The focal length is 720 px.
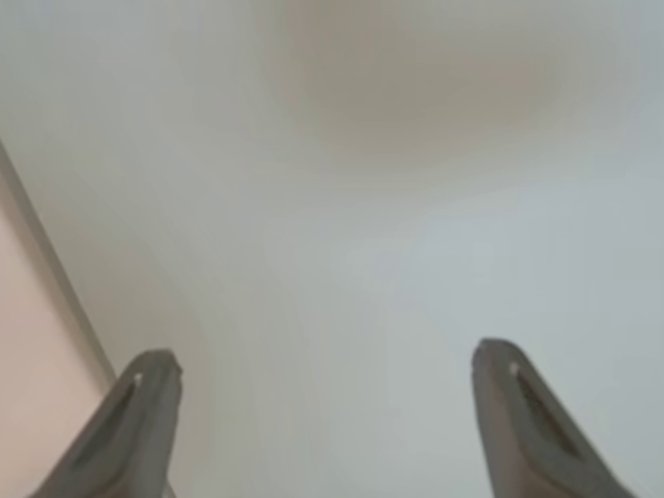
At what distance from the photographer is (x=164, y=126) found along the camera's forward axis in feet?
0.863

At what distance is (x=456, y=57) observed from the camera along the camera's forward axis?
0.251 m

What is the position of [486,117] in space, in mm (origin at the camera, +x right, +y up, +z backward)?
(57, 47, -265)

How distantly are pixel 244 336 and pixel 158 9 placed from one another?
0.477 ft

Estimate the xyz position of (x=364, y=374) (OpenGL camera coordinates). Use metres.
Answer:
(0.015, -0.060, -0.338)

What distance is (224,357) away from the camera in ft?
1.078

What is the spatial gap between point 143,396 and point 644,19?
0.223 metres

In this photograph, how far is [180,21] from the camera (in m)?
0.242

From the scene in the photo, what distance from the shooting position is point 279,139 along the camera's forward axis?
0.876 feet

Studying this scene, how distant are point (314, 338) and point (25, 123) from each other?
148 mm

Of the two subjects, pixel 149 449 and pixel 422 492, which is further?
pixel 422 492

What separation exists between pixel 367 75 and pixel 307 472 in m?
0.220

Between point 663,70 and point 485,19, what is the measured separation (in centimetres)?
6.9

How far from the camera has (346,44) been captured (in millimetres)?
248

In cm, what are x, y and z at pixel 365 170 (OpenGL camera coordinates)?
(1.3, 2.9, -27.5)

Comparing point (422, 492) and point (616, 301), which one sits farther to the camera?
point (422, 492)

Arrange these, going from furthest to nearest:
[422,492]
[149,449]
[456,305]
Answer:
1. [422,492]
2. [456,305]
3. [149,449]

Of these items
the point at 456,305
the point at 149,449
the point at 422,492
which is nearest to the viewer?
the point at 149,449

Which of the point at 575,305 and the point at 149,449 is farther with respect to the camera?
the point at 575,305

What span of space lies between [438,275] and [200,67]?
129 millimetres

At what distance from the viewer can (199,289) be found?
30.6cm

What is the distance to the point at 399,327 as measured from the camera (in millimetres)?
321

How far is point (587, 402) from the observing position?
0.353 m
